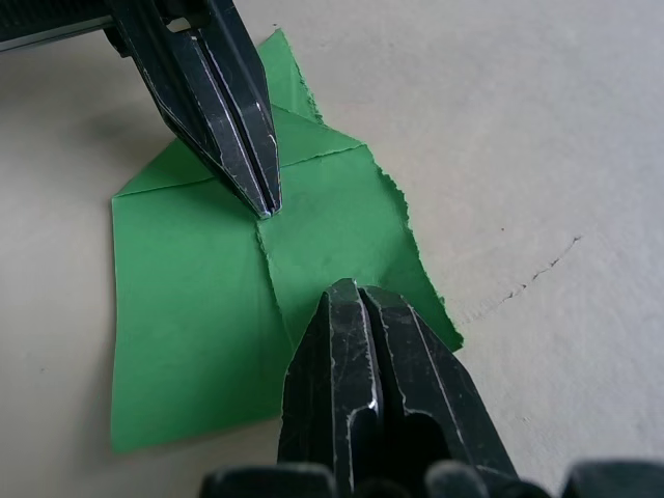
Need the closer of pixel column 580, row 252 and pixel column 615, row 443 to the camera. Use a full sentence.
Looking at pixel column 580, row 252 and pixel column 615, row 443, what sits nearer the lens is pixel column 615, row 443.
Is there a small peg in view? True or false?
false
Need depth of the paper at column 188, row 311 from the camera. Use inches. Use a full sentence.
Seen from the camera, the paper at column 188, row 311 lies at a depth of 4.1 in.
